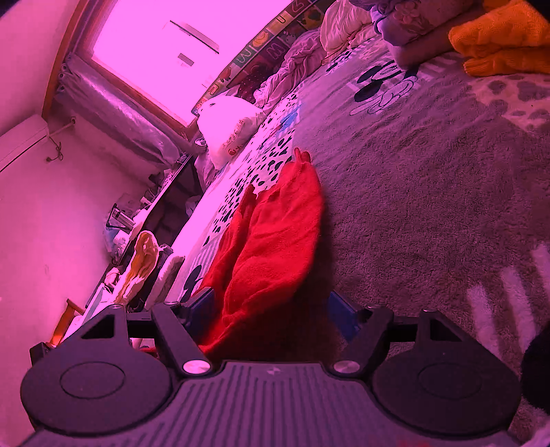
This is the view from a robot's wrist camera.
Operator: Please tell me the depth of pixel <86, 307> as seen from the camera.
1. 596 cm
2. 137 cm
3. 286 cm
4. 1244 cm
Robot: 2.
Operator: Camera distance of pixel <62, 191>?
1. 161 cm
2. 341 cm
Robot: 1.
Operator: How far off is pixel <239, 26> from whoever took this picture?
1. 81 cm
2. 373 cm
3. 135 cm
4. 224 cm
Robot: 3.
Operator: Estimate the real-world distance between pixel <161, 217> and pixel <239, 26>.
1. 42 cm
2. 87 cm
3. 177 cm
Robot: 3.
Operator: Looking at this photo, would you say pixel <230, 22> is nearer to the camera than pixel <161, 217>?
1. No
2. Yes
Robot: 2.
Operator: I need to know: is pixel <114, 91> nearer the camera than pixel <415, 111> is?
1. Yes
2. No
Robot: 2.
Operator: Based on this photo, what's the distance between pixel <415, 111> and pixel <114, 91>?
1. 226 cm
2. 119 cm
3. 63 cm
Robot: 1.
